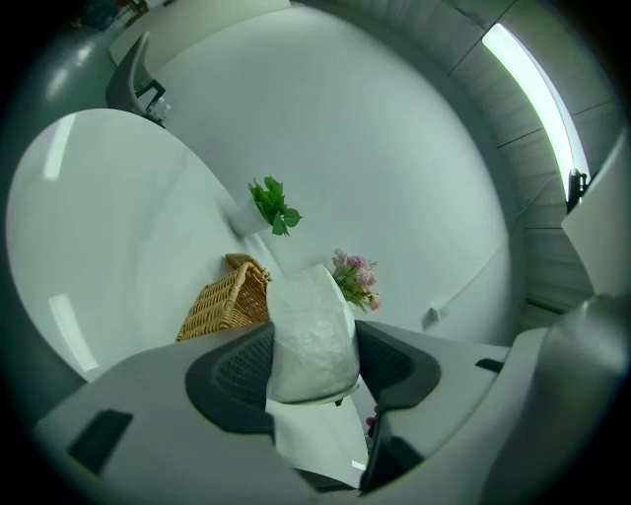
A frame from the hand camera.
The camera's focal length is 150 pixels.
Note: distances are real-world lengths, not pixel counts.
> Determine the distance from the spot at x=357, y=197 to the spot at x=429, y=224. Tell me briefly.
39.5 cm
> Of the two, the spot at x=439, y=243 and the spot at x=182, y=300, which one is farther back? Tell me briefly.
Probably the spot at x=439, y=243.
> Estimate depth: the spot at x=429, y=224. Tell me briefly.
Approximately 62.7 cm.
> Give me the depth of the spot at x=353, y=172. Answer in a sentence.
Its depth is about 60.8 cm.
